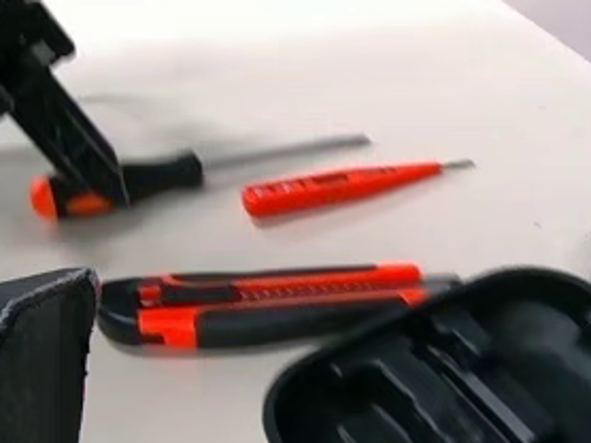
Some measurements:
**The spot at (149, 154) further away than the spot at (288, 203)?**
Yep.

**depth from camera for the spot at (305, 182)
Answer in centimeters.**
~39.8 centimeters.

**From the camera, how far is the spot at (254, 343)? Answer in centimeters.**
~31.8 centimeters.

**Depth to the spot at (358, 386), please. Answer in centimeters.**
~28.7 centimeters.

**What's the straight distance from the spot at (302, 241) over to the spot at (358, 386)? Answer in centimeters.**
~10.4 centimeters.

